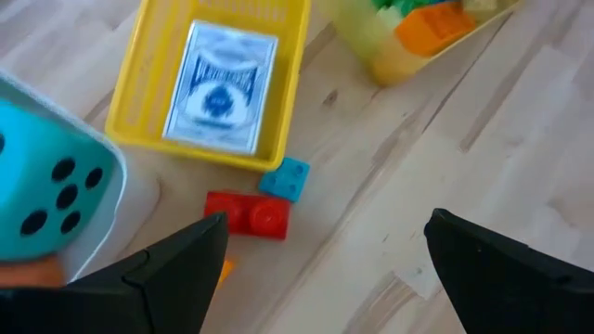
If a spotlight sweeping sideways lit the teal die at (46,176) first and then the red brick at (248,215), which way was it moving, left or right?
right
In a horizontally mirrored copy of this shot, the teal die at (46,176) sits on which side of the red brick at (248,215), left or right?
right
